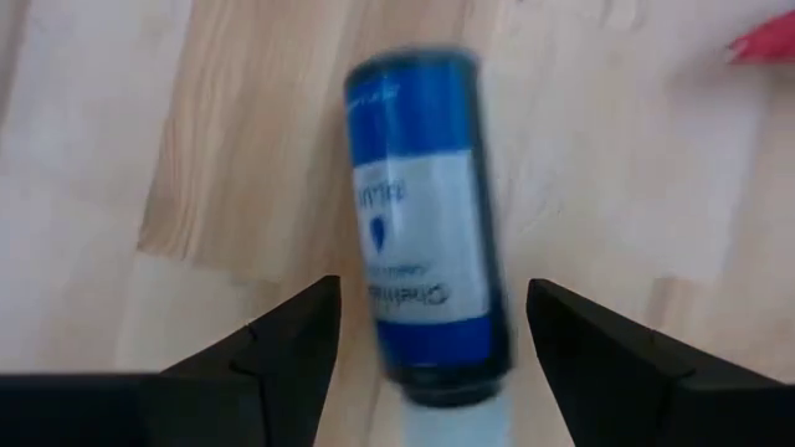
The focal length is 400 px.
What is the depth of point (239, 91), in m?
0.119
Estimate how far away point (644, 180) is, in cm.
12.4
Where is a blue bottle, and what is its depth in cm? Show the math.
Location: (415, 135)
Opposite edges: (361, 236), (491, 220)
Size in the image = √((491 - 361)² + (236 - 220)²) = 131 px
Physical size ≈ 3.0 cm
Depth = focal length · physical size / size in the image = 400 · 3.0 / 131 = 9.2 cm
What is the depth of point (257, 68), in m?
0.119
